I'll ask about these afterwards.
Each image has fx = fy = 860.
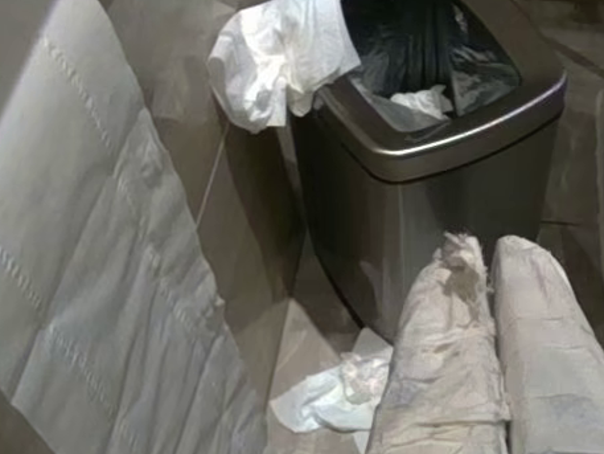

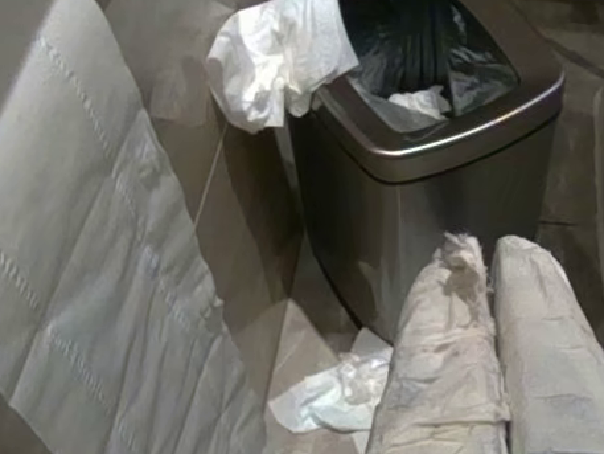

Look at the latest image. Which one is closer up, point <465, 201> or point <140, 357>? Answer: point <140, 357>
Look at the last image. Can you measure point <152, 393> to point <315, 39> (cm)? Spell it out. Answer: forty-one centimetres
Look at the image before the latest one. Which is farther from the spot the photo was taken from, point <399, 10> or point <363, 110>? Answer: point <399, 10>
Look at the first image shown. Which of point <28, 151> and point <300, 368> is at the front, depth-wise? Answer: point <28, 151>
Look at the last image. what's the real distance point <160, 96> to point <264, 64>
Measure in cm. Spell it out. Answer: thirteen centimetres
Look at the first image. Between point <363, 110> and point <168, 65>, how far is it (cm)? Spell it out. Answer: fifteen centimetres
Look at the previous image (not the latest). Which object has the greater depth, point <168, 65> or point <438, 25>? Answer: point <438, 25>
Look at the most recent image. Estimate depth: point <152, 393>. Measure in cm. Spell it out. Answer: twenty-nine centimetres
